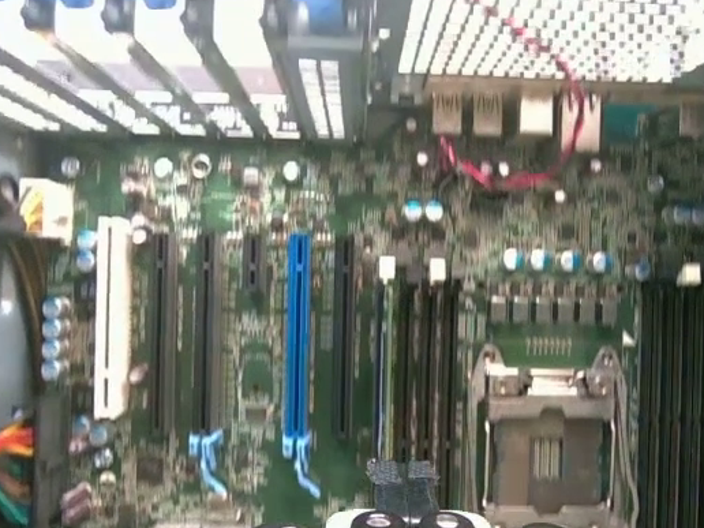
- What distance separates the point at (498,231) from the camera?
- The estimated depth of the point at (498,231) from the camera is 24.7 cm.
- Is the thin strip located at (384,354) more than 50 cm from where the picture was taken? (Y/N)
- N
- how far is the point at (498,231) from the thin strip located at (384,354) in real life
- The estimated distance from the point at (498,231) to the thin strip located at (384,354) is 7.8 cm.
